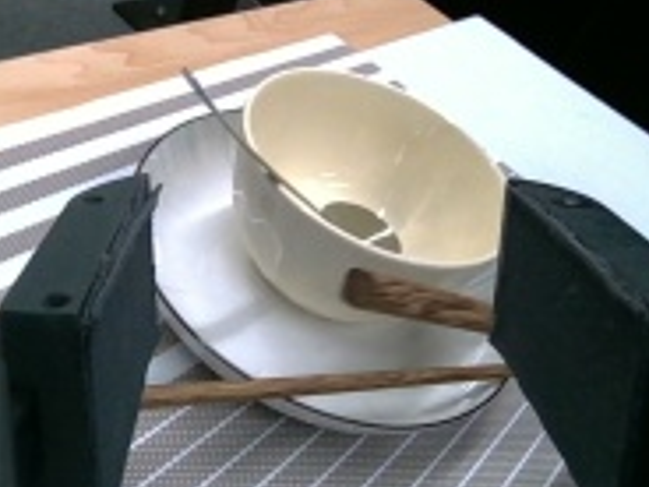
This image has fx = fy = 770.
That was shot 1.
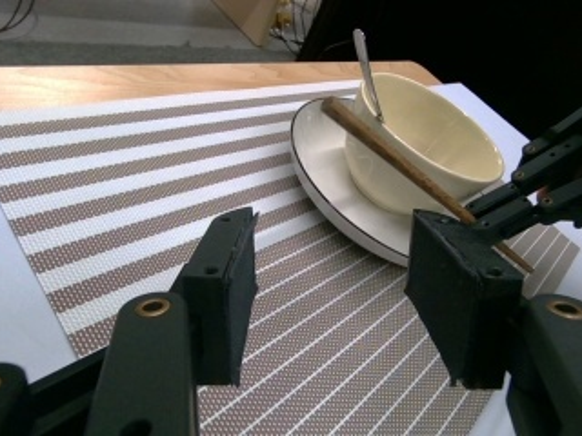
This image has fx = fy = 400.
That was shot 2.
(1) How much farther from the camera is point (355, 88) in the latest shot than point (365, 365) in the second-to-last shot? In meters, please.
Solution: 0.128 m
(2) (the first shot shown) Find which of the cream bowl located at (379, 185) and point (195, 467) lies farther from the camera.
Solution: the cream bowl located at (379, 185)
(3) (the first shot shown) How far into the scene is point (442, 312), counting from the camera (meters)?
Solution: 0.297 m
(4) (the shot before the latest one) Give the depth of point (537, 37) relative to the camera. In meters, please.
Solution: 1.398 m
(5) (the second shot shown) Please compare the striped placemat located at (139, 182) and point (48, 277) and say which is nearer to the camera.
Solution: point (48, 277)
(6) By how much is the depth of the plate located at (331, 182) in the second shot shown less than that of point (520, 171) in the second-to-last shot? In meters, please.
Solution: 0.201 m
